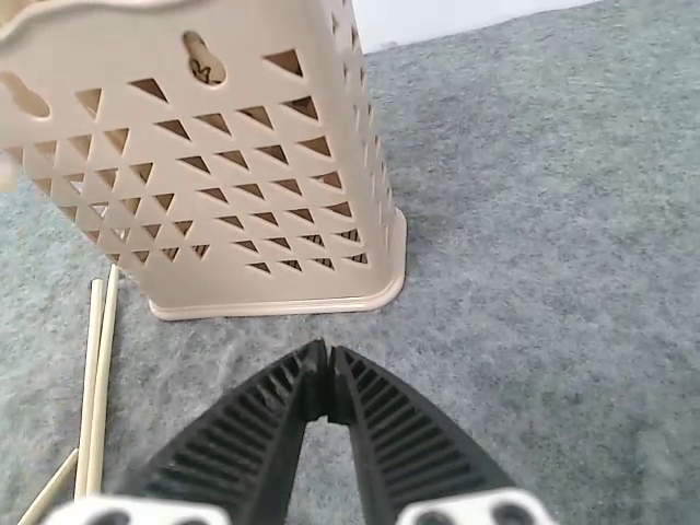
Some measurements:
| which farther the surface at 587,100 vs the surface at 306,101 | surface at 587,100 |
| the surface at 199,391 depth from viewpoint (centimetres) | 23.1 |
| nearer item, the surface at 678,61 vs the surface at 310,208 | surface at 310,208 |
| closest to lens, the surface at 672,426 or the surface at 599,284 | surface at 672,426 |
| Euclidean distance the surface at 306,101 to the surface at 678,61 (centimetres) | 26.2 |
| the surface at 599,284 to the surface at 310,208 dist (centimetres) | 13.1 |
